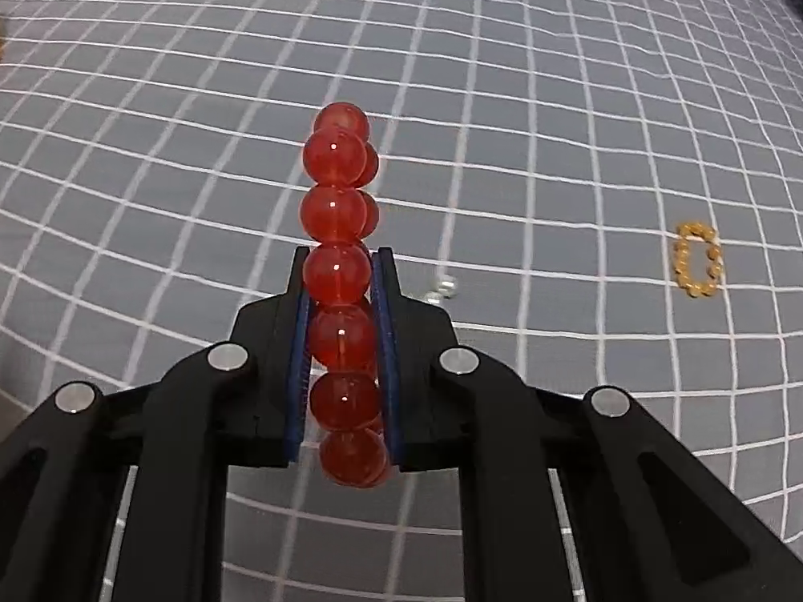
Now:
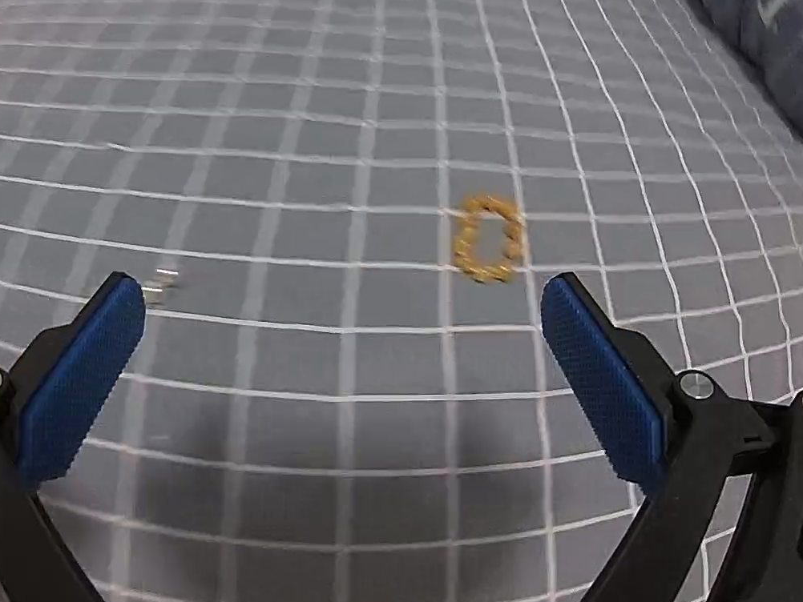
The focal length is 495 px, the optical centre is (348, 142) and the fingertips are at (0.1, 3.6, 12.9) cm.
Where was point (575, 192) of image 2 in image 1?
[752, 222]
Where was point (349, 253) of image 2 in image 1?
[596, 267]
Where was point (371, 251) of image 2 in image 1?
[611, 267]
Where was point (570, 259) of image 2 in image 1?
[751, 280]
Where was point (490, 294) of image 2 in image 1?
[700, 307]
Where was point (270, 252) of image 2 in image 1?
[531, 265]
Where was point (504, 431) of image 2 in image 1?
[708, 422]
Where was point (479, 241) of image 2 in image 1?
[691, 261]
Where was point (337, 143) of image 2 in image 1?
[571, 164]
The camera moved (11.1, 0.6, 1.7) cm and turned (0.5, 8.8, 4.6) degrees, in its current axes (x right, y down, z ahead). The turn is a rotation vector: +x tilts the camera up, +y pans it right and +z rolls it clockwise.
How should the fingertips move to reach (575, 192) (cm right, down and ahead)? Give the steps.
In image 1: (752, 222)
Lens distortion: too large to triangulate
Depth ≈ 30.3 cm
Right of the camera ≈ 15.1 cm
Down from the camera ≈ 3.3 cm
Offset = (right, down, depth) - fingertips = (15.1, 3.3, 30.3) - (0.1, 3.6, 12.9) = (15.0, -0.3, 17.4) cm
Between the fingers? no
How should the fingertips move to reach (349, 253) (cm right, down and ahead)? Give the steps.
In image 1: (596, 267)
Lens distortion: too large to triangulate
Depth ≈ 26.6 cm
Right of the camera = (x - centre x) · depth / focal length = (349 - 348) · 26.6 / 495 = 0.1 cm
Down from the camera = (y - centre y) · depth / focal length = (253 - 142) · 26.6 / 495 = 6.0 cm
Offset = (right, down, depth) - fingertips = (0.1, 6.0, 26.6) - (0.1, 3.6, 12.9) = (0.0, 2.4, 13.7) cm
Between the fingers? no
